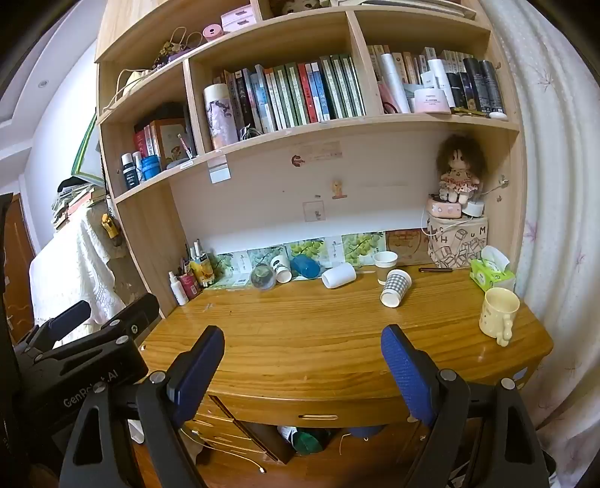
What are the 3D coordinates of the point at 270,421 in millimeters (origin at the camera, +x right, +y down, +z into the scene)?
(-82, 385, 476)

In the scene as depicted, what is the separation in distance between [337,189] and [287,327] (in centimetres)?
46.0

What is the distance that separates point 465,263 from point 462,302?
189 millimetres

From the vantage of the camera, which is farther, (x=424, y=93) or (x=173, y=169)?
(x=173, y=169)

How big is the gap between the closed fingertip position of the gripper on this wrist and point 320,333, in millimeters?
425

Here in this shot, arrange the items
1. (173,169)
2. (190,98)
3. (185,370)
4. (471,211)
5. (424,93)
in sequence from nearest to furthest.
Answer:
(185,370)
(424,93)
(190,98)
(173,169)
(471,211)

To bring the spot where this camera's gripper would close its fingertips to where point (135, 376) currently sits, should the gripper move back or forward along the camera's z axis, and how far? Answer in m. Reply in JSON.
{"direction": "back", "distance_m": 0.055}

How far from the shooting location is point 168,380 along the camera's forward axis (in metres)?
0.07

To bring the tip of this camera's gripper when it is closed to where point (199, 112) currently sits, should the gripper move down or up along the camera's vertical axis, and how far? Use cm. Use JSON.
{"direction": "up", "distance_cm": 38.6}

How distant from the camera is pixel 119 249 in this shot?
1.984ft

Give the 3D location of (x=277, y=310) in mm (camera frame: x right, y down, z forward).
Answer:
(-74, 130, 654)

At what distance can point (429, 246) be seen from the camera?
73.4 cm

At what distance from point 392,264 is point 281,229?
40.4 centimetres

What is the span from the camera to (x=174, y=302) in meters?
0.78

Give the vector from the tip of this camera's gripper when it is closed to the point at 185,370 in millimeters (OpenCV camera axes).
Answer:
(-48, 5, -53)

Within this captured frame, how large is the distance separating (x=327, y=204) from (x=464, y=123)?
50.8 cm

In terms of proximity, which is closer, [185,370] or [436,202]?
[185,370]

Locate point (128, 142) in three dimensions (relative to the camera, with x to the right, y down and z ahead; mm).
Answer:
(-609, -426, 546)

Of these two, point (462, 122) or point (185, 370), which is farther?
point (462, 122)

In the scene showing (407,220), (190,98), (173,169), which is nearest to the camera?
(190,98)

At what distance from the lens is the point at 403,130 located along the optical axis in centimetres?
59.9

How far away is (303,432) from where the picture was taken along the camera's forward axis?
2.308 feet

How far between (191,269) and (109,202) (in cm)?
40.8

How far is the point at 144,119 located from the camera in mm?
545

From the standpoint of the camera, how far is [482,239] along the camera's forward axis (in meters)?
0.57

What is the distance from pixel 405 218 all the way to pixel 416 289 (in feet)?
0.88

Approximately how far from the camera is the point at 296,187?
2.444ft
